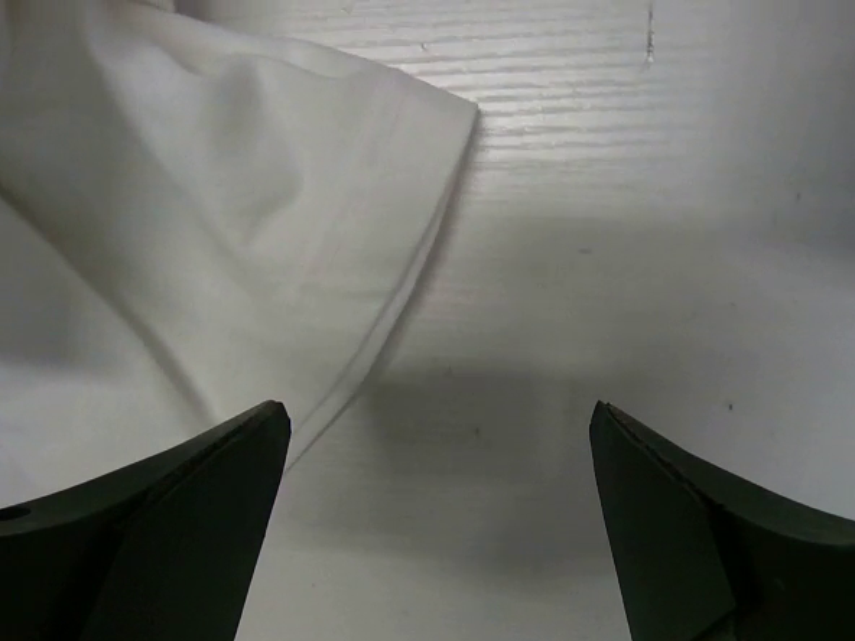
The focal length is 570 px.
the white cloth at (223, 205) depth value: 18cm
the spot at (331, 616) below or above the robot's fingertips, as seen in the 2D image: Below
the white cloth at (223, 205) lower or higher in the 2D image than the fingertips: Higher
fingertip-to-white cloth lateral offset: Left by 7cm
